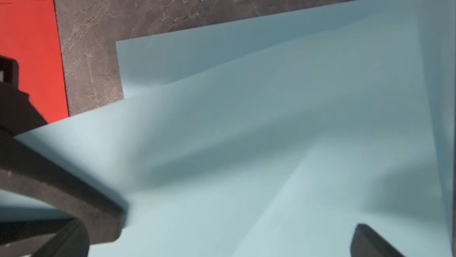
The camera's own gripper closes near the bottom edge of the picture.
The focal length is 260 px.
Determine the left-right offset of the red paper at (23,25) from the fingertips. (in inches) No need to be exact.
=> 9in left
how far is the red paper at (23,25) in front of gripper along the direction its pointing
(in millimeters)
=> Approx. 231mm
